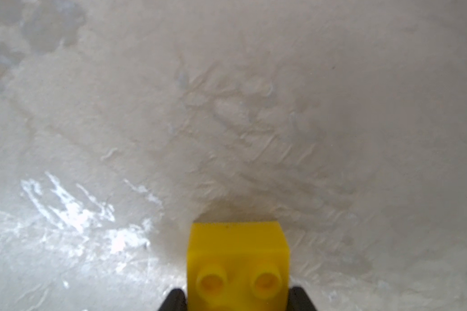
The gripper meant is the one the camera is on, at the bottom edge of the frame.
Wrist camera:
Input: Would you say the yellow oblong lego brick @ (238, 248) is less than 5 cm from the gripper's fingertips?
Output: yes
